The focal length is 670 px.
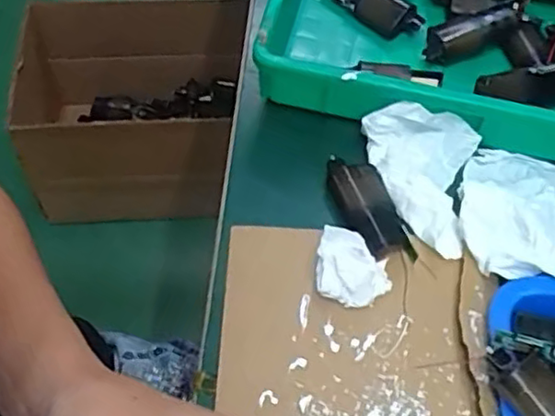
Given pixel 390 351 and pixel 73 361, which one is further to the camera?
pixel 390 351

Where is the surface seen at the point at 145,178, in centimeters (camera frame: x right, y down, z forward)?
(-25.4, -5.8, 128.0)

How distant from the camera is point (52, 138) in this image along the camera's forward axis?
4.226 feet

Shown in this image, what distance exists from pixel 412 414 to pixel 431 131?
0.731ft

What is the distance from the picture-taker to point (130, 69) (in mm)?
1474

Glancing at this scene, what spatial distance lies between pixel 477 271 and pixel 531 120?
4.89 inches

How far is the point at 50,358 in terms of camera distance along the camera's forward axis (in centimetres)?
26.7

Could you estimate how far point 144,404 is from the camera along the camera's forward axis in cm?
24.7

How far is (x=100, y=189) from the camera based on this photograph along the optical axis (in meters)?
1.309

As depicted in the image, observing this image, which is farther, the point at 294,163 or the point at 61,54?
the point at 61,54

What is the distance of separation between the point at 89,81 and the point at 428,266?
3.793ft

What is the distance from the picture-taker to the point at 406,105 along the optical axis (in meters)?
0.517

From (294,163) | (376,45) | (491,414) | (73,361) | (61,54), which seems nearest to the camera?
(73,361)

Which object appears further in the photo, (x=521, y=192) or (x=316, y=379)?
(x=521, y=192)

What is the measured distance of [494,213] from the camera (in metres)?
0.489

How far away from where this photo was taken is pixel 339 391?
17.57 inches

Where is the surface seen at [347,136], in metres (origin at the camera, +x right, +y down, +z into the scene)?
(0.059, -0.061, 0.566)

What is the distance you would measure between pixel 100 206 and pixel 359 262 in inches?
37.42

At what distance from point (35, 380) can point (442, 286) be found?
31.9cm

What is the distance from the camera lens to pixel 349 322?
18.57 inches

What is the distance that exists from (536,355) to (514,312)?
3.7 cm

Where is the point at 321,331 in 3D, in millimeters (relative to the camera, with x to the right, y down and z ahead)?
(31, 87, 468)

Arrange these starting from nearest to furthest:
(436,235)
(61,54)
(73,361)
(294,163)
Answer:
1. (73,361)
2. (436,235)
3. (294,163)
4. (61,54)
